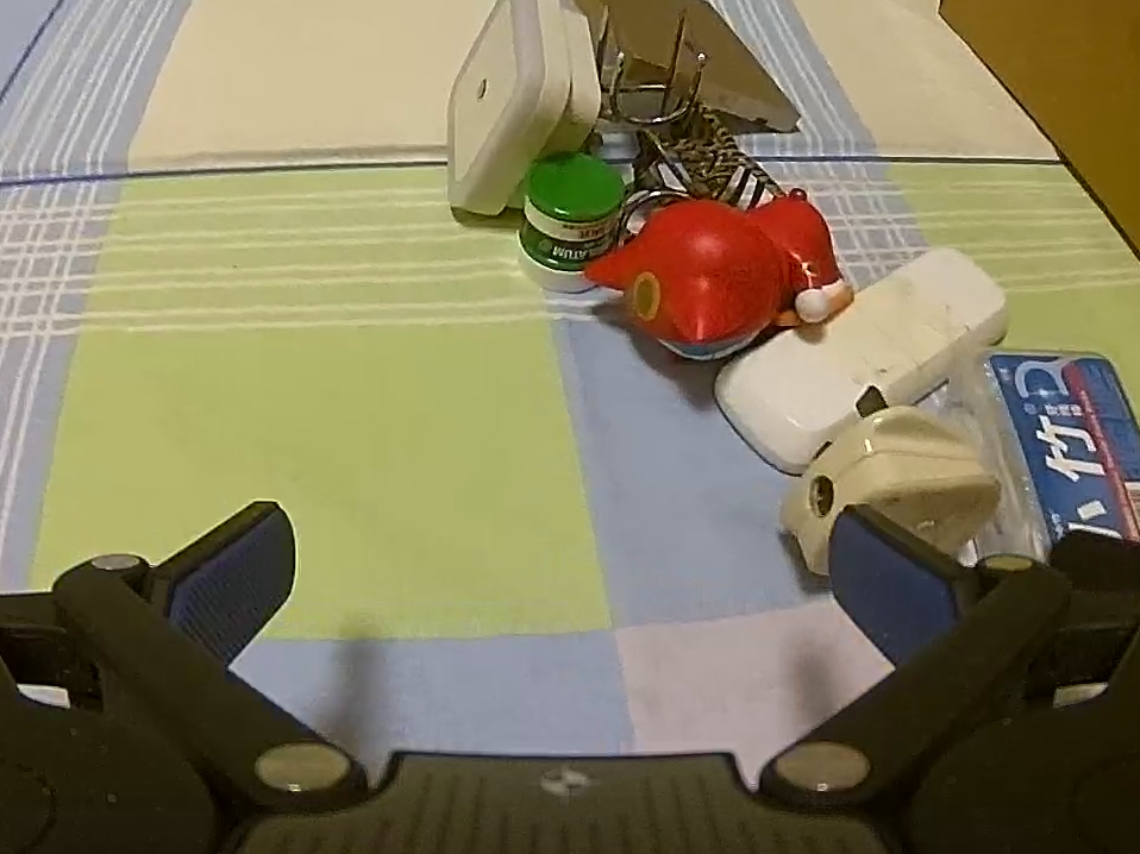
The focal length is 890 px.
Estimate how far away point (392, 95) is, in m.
0.334
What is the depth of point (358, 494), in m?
0.221
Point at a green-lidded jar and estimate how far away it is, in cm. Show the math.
Position in the image: (576, 193)
Edge pixels: (548, 288), (585, 153)
Size in pixels = sqrt((585 - 548)**2 + (288 - 153)**2) = 140 px
Real size ~ 4.4 cm
Depth = focal length * real size / size in pixels = 890 * 4.4 / 140 = 28.0 cm
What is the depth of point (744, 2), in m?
0.412
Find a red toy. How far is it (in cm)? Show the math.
Position in the image: (708, 274)
Edge pixels: (688, 198), (742, 347)
Size in pixels = sqrt((742 - 688)**2 + (347 - 198)**2) = 158 px
Real size ~ 4.4 cm
Depth = focal length * real size / size in pixels = 890 * 4.4 / 158 = 24.8 cm
